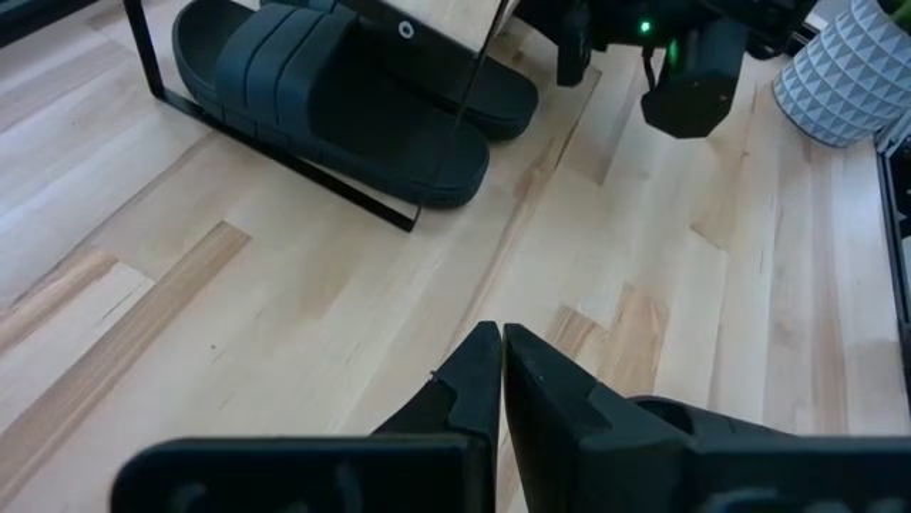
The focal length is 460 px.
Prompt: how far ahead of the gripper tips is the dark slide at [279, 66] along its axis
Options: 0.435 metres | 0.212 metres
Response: 0.212 metres

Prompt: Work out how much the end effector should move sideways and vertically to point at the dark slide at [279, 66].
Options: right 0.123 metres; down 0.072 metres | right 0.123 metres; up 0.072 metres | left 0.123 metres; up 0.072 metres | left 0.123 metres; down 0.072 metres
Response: left 0.123 metres; up 0.072 metres

